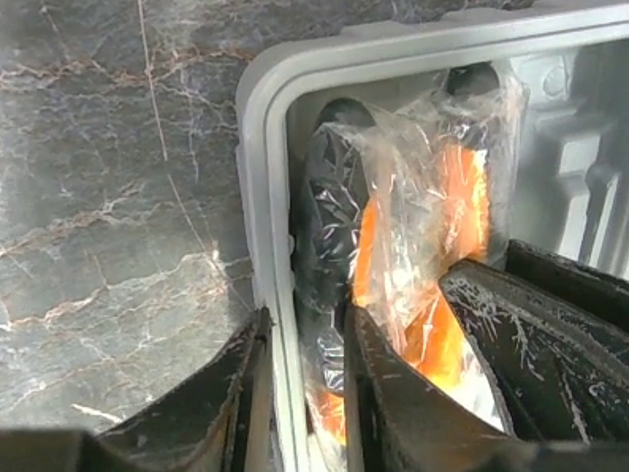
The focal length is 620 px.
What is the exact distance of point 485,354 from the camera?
0.159 m

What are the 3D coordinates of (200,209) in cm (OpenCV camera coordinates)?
(-2.9, -0.7, 15.6)

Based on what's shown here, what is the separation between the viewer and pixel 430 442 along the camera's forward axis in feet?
0.237

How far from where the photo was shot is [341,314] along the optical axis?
14.7 cm

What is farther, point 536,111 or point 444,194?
point 536,111

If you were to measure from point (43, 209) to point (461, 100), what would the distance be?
99mm

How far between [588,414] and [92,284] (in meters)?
0.120

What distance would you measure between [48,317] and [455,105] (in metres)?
0.112

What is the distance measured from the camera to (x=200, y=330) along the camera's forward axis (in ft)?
0.574

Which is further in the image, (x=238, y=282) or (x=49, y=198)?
(x=238, y=282)

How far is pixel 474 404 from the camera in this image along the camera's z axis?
0.196 metres

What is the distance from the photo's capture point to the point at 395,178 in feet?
0.451

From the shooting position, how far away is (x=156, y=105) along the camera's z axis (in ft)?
0.456

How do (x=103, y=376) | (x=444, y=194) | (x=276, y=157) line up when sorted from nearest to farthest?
1. (x=276, y=157)
2. (x=444, y=194)
3. (x=103, y=376)

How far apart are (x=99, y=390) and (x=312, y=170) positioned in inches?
3.66

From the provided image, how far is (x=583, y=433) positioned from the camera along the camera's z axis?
0.137m

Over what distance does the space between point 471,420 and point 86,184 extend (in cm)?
10.1

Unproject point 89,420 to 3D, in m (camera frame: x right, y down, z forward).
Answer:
(-0.065, 0.053, 0.177)

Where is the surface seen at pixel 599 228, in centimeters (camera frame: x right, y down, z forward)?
(8.7, -0.2, 18.8)

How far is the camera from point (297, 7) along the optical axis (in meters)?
0.139

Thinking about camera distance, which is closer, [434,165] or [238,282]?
[434,165]

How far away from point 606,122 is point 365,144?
3.62 inches

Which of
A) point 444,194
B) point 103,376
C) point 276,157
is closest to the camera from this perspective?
point 276,157
